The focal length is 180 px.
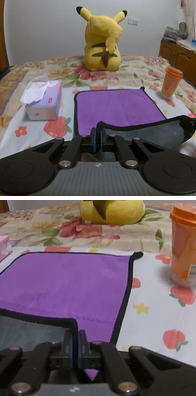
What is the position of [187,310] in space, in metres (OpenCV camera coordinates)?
(0.140, 0.020, 0.259)

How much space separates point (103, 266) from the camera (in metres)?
0.359

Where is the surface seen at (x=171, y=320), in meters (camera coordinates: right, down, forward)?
(0.108, 0.033, 0.248)

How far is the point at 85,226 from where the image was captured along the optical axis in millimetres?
580

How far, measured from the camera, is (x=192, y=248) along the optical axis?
24.6 centimetres

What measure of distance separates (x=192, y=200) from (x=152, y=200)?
36.9cm

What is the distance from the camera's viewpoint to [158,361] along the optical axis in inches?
3.08

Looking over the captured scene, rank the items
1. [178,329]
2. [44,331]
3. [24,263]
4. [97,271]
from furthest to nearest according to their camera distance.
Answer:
[24,263]
[97,271]
[178,329]
[44,331]

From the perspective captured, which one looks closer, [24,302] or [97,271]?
[24,302]

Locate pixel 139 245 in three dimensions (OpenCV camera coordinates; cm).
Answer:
(11.3, -14.0, 46.2)

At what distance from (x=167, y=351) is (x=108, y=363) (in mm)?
163

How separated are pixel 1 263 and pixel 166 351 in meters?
0.432

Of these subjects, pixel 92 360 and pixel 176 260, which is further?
pixel 176 260

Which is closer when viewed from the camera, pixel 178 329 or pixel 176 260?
pixel 178 329

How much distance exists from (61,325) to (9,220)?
857mm

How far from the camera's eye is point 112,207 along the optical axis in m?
0.536

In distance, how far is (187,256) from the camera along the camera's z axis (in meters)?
0.262

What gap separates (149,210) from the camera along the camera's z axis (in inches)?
27.15

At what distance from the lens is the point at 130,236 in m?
0.518

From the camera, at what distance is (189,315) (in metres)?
0.252

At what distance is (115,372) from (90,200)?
23.43 inches

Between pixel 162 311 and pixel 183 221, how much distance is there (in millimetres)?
138

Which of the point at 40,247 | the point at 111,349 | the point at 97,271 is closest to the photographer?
the point at 111,349
